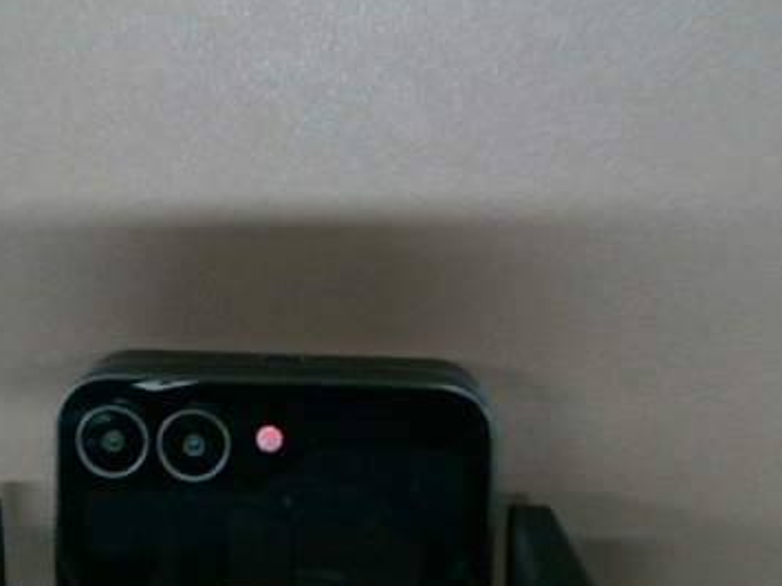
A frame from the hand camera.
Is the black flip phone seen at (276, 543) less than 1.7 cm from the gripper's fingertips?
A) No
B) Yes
A
